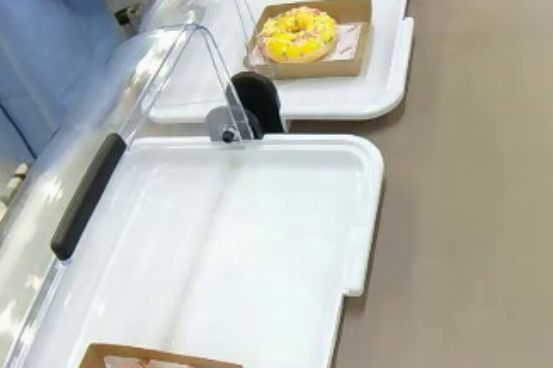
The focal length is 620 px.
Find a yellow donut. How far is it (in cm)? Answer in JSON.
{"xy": [300, 34], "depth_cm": 71.6}
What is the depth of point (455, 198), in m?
0.583
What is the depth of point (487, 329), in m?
0.493
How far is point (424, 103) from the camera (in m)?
0.674
